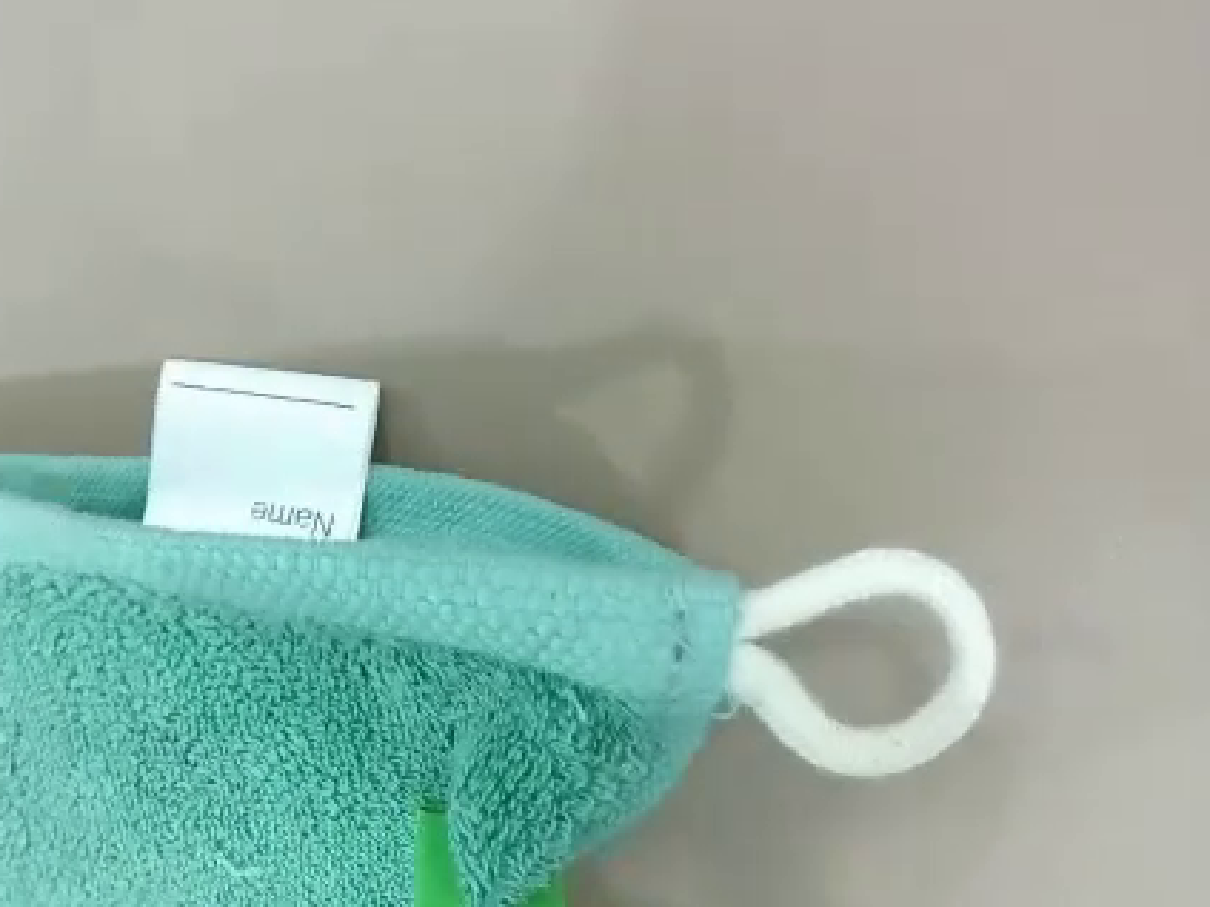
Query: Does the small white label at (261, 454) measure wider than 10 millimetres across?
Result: Yes
